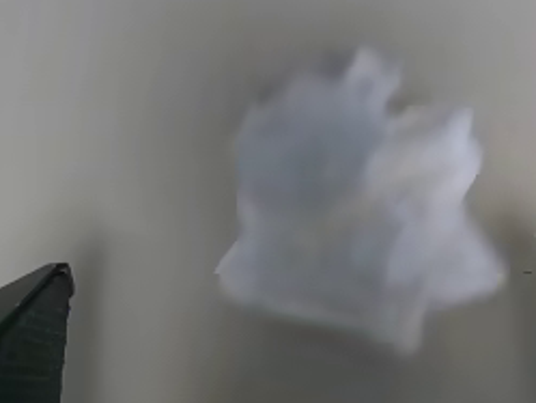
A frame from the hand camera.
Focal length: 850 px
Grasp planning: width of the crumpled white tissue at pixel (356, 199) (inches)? 1.9 in
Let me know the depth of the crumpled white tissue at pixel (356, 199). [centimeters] 16.0 cm
